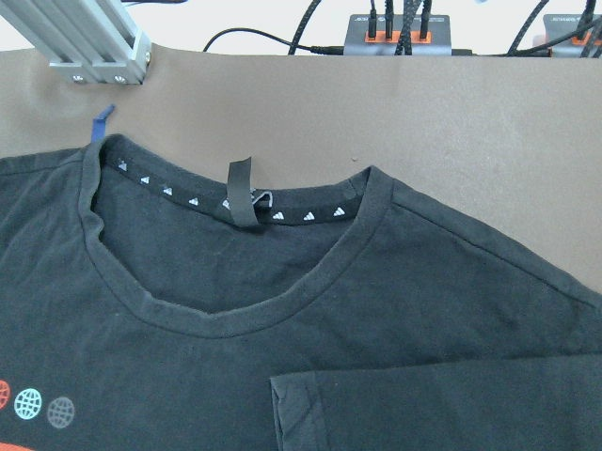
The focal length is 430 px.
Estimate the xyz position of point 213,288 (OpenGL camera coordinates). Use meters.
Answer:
(-0.055, -0.040, -0.270)

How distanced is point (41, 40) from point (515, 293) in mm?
333

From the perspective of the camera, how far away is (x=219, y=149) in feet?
0.98

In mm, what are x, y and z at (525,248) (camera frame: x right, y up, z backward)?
(129, -14, -251)

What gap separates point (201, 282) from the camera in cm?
27.2

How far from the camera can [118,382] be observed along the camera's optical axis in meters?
0.26

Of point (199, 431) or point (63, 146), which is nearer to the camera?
point (199, 431)

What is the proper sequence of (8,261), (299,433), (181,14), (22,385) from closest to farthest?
(299,433), (22,385), (8,261), (181,14)

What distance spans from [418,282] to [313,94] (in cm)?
14.6

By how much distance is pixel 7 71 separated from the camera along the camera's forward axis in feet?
1.11

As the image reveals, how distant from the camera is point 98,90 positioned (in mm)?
320

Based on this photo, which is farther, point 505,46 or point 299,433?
point 505,46

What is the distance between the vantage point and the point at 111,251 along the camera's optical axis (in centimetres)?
28.5

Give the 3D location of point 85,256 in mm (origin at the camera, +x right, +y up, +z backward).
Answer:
(-142, -21, -284)

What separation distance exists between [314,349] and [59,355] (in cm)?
15.9

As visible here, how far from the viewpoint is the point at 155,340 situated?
0.865 ft

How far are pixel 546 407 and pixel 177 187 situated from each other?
249mm

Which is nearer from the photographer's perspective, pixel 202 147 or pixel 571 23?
pixel 202 147

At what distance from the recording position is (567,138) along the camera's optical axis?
0.890 feet

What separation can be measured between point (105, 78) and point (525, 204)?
0.29 meters

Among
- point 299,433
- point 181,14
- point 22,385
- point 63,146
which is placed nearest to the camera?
point 299,433

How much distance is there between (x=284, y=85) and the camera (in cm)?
30.6

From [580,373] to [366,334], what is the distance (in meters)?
0.11
